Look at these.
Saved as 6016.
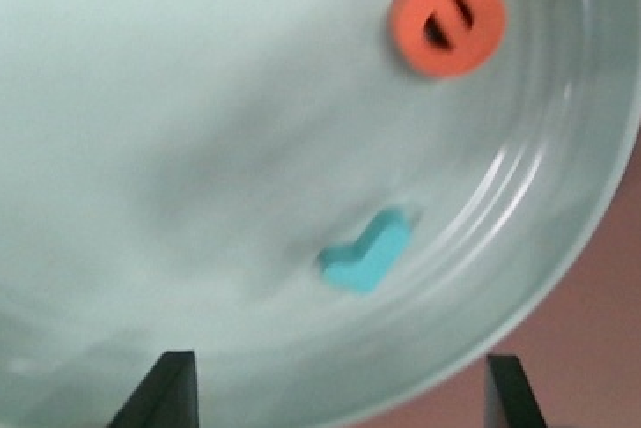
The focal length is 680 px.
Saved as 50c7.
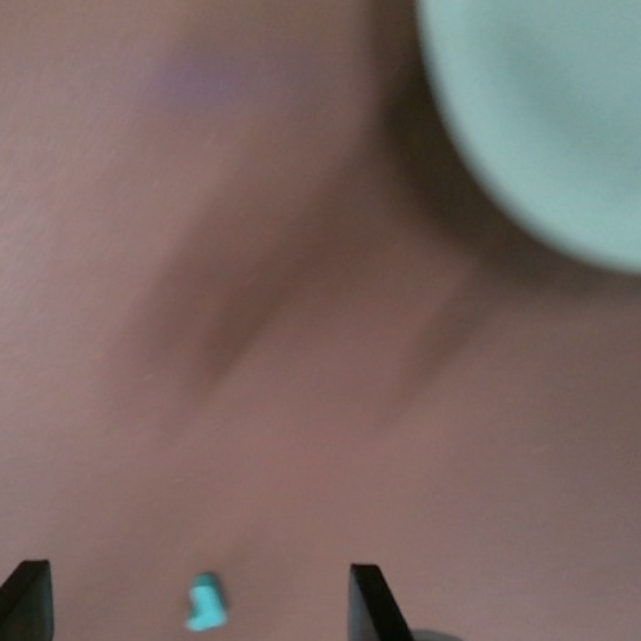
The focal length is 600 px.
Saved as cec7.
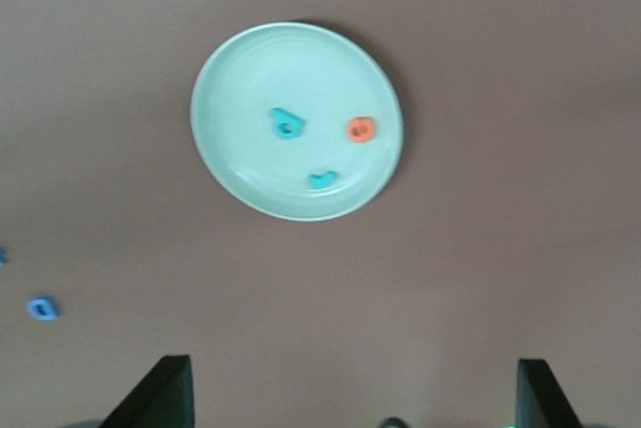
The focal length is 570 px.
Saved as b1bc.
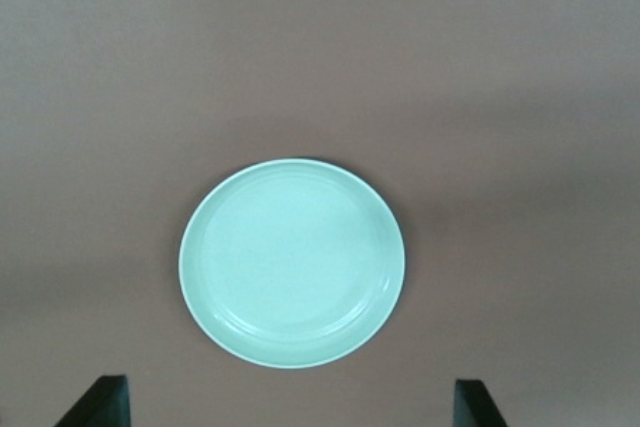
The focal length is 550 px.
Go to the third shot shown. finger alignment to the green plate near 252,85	12.4 cm left, 9.3 cm up
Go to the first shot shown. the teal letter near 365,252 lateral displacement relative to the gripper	0.4 cm right
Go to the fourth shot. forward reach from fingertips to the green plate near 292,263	34.0 cm
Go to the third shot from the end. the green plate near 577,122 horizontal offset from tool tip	12.4 cm right
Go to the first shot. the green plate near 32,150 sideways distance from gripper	7.3 cm left
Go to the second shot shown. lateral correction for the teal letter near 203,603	0.6 cm left
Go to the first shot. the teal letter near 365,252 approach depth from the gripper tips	2.3 cm
